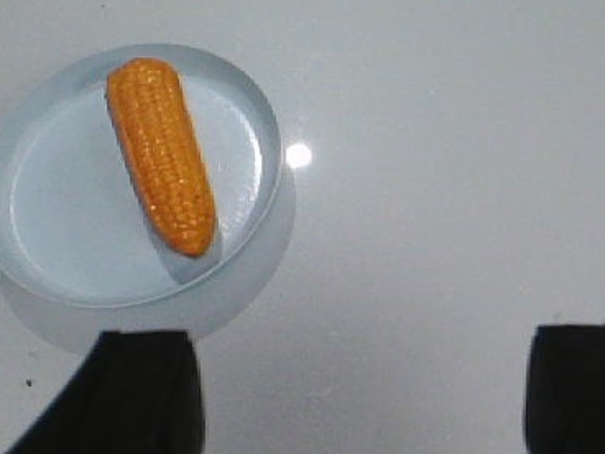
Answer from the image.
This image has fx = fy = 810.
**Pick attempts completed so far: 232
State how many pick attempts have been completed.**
232 pick attempts

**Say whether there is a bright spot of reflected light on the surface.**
Yes, a bright reflection is visible on the surface.

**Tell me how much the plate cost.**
Can't tell from the photo.

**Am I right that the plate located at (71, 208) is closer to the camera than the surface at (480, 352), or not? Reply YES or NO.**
NO

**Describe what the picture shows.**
An orange-yellow ear of corn lies on a pale round plate on a light, shiny surface, with two dark gripper fingers at the bottom edge.

